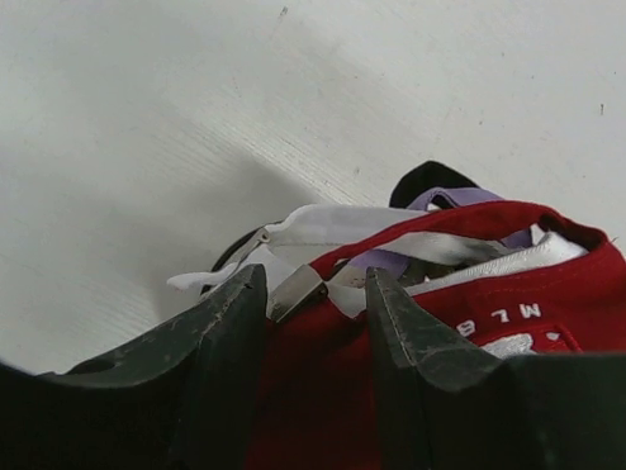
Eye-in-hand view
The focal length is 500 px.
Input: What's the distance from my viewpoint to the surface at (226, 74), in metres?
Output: Roughly 0.336 metres.
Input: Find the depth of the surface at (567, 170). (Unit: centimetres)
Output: Its depth is about 45.1 centimetres.
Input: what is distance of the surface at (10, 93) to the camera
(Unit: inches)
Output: It's 11.7 inches away.
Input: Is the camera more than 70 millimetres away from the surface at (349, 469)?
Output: yep
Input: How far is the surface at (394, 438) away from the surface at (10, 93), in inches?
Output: About 12.2 inches.
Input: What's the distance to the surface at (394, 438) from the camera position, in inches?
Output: Close to 3.2 inches.
